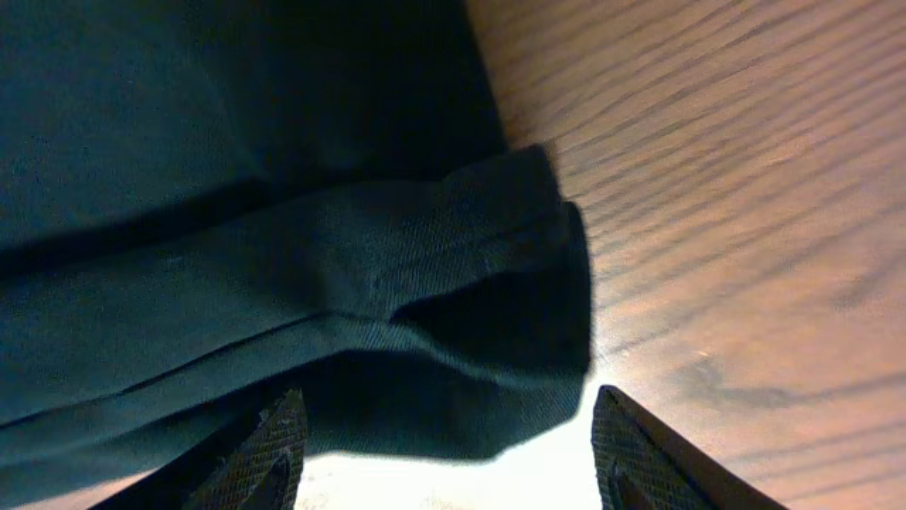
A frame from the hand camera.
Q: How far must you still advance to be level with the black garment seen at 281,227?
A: Around 2.7 cm.
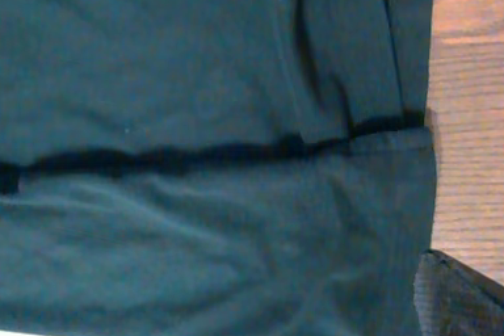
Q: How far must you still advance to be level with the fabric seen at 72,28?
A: Around 16.0 cm.
